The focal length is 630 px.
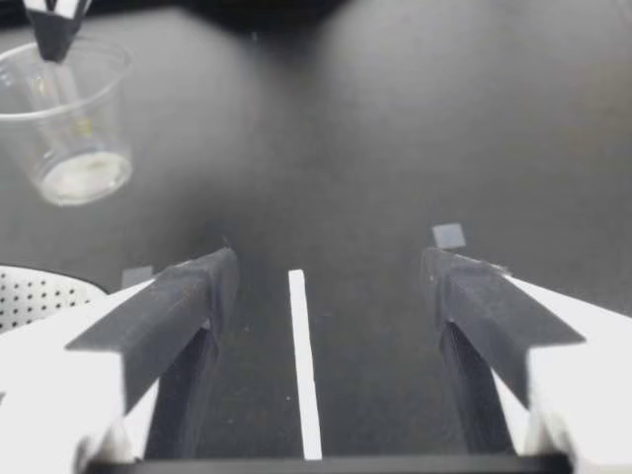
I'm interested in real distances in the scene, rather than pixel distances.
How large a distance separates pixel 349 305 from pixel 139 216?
0.16m

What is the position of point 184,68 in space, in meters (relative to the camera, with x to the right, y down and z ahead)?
(-0.125, -0.136, 0.520)

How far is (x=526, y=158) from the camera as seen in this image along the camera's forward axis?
0.45 meters

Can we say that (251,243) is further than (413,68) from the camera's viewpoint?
No

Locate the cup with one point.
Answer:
(64, 122)

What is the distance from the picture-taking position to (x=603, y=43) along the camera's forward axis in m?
0.51

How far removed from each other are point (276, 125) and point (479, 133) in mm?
151

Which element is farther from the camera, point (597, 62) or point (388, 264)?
point (597, 62)

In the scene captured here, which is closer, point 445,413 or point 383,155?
point 445,413

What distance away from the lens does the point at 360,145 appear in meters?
0.46

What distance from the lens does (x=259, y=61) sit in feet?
1.70

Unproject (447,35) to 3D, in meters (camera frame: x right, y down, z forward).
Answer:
(0.093, -0.165, 0.524)

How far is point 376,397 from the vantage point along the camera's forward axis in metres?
0.36

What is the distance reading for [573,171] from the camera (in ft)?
1.44

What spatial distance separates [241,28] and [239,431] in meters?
0.35

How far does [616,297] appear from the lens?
1.260 feet

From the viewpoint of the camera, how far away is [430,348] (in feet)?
1.22

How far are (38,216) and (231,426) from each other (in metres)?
0.21
